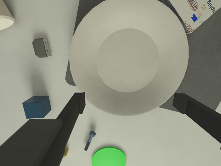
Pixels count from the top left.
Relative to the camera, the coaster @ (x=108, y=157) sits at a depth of 29.8 cm.
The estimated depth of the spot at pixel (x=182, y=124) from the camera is 28.3 cm.
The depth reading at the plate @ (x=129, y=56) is 22.9 cm.
